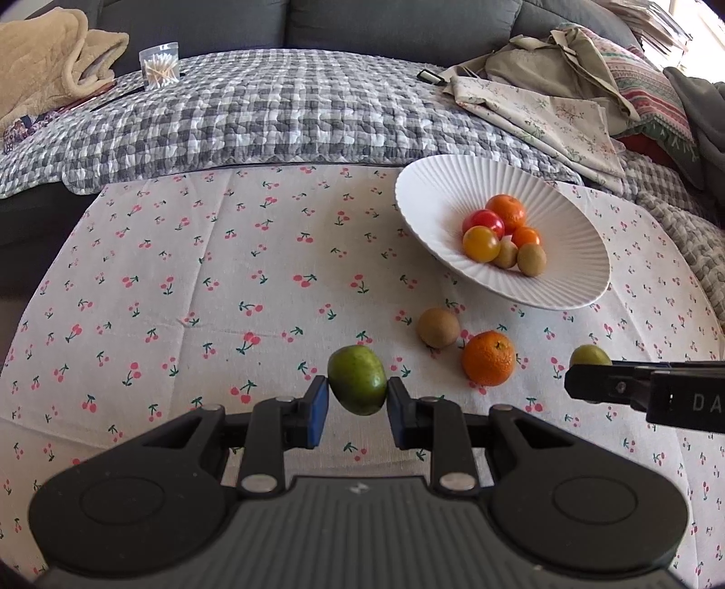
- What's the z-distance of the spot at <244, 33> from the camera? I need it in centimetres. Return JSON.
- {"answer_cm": 60}
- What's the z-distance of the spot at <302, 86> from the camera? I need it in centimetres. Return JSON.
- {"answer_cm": 38}
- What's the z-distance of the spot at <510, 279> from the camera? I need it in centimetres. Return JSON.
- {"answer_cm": 25}
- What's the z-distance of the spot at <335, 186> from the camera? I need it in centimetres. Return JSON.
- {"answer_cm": 34}
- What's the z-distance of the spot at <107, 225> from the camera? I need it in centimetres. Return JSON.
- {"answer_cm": 28}
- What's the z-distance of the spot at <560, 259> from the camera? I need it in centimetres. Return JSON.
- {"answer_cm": 28}
